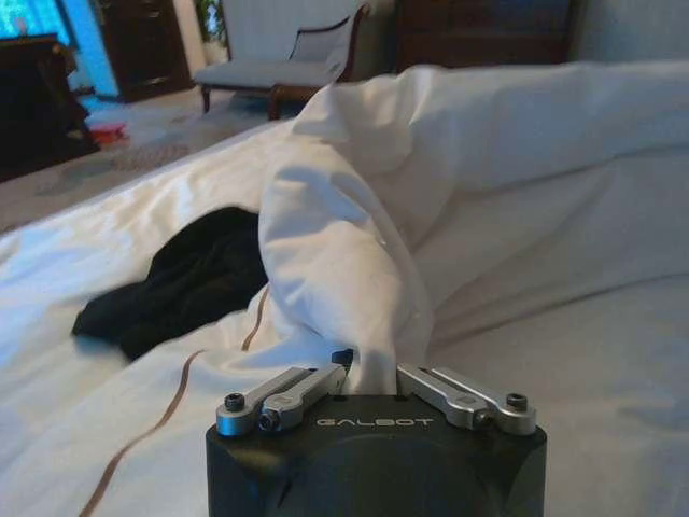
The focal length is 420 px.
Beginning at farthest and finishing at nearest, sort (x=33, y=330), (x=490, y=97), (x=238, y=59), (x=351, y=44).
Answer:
1. (x=238, y=59)
2. (x=351, y=44)
3. (x=33, y=330)
4. (x=490, y=97)

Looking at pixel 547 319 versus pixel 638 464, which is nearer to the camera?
pixel 638 464

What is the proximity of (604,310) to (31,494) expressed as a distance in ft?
1.726

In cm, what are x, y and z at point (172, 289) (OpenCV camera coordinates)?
(-21.1, 3.5, 52.6)

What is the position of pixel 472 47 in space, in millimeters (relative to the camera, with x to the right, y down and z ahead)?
(866, -1415, 2780)

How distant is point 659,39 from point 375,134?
327.3 centimetres

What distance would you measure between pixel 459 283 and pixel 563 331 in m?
0.099

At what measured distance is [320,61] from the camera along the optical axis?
3.744m

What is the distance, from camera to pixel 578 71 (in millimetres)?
394

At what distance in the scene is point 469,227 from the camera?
15.54 inches

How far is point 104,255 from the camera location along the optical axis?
65.9cm

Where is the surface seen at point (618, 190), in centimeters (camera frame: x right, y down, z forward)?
(26.7, -6.8, 40.3)

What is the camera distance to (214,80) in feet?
12.519

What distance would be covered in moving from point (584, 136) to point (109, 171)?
10.093 feet

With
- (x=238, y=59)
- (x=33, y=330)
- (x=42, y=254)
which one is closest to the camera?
(x=33, y=330)

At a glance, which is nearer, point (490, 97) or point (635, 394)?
point (635, 394)

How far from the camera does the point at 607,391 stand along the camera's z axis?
1.048 ft

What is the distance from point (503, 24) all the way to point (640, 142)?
106.40 inches

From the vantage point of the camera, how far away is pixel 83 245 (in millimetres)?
695

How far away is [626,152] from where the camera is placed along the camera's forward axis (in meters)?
0.406

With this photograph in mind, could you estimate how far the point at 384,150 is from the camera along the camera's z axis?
0.362 meters

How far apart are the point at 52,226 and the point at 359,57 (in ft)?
9.095

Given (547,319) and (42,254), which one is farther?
(42,254)
